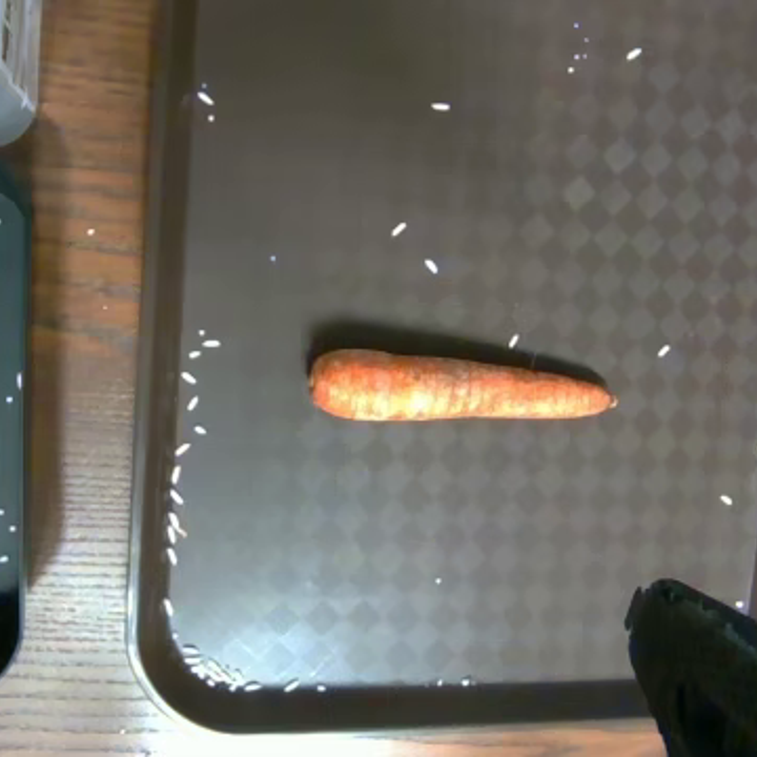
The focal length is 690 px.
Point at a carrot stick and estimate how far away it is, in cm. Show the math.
Pixel: (373, 385)
Opposite edges: (462, 360), (462, 417)
Apparent size = 417 - 360 = 57 px
True size ≈ 2.3 cm
Distance = focal length × true size / apparent size = 690 × 2.3 / 57 = 27.8 cm
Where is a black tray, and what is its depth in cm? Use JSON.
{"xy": [495, 179], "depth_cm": 28.2}
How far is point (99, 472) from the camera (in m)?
0.268
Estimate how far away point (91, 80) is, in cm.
25.4
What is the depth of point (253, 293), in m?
0.270
